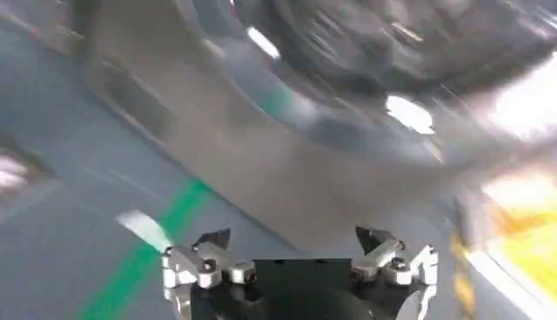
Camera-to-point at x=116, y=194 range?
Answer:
0.573 m
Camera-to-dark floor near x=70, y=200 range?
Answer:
0.522 m
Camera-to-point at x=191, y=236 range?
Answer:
0.619 m
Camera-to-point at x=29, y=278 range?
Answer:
0.440 m
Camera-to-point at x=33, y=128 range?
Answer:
0.544 m
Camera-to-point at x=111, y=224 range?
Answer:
0.542 m
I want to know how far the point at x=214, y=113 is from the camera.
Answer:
0.548 m
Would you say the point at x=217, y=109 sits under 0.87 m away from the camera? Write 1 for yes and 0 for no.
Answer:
1
